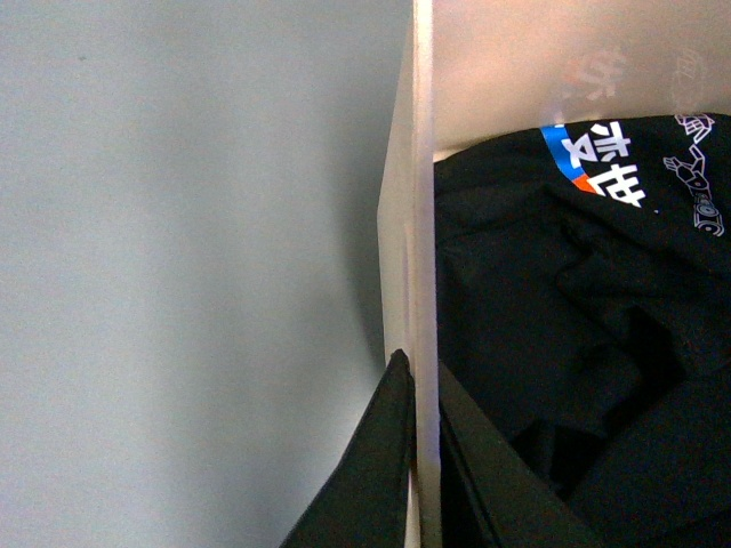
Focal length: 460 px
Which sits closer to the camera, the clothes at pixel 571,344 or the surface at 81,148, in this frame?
The clothes at pixel 571,344, it seems.
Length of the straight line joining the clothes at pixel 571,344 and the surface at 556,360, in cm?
~1.4 centimetres
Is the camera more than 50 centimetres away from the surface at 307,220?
No
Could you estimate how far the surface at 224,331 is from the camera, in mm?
The surface at 224,331 sits about 350 millimetres away.
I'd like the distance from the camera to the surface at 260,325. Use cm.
It's 35.1 centimetres away.
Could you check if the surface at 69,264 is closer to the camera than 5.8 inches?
No
